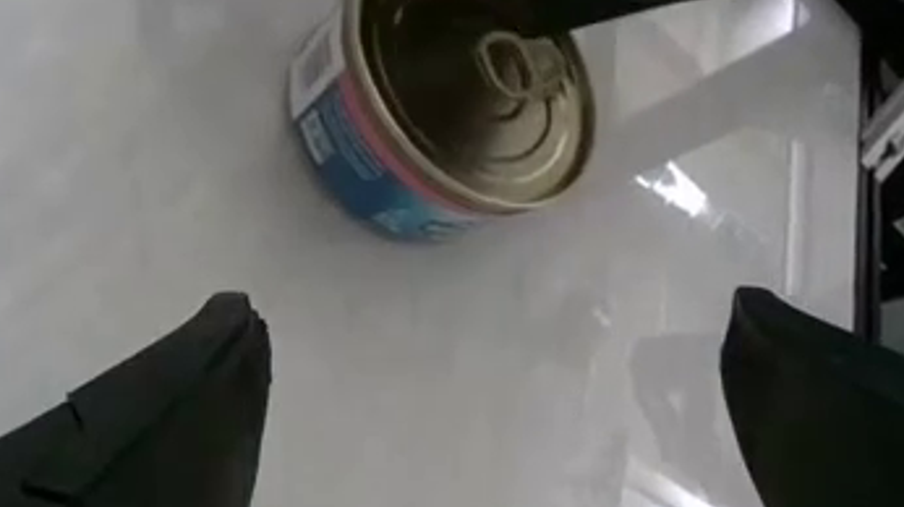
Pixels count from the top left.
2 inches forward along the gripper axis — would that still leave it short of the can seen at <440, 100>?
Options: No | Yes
Yes
